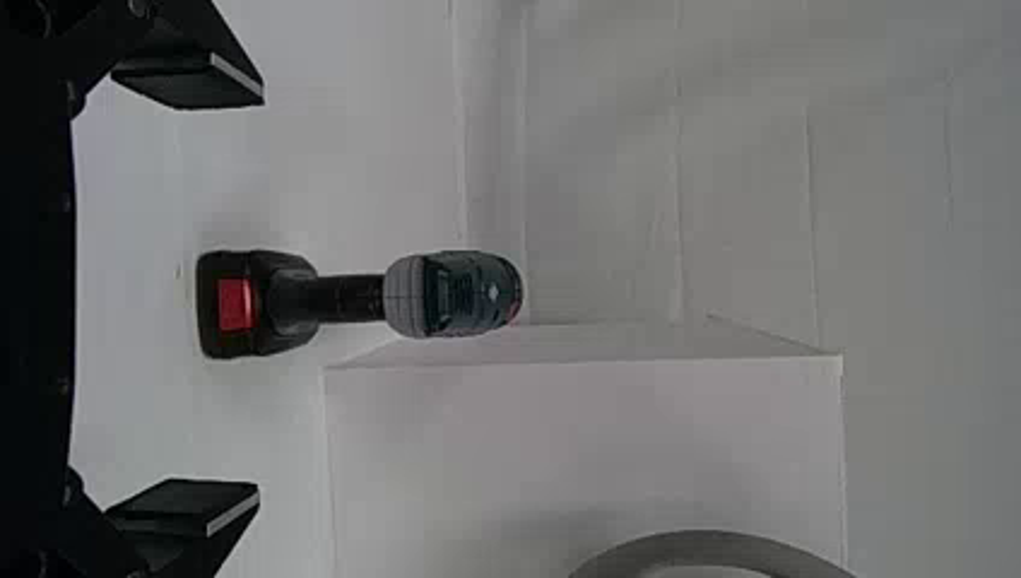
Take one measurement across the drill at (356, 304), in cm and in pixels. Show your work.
Physical size ≈ 18.6 cm
Opposite edges: (198, 304), (521, 304)
Size in pixels = 521 - 198 = 323 px
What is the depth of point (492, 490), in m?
0.42
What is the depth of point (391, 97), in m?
0.64
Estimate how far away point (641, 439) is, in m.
0.40
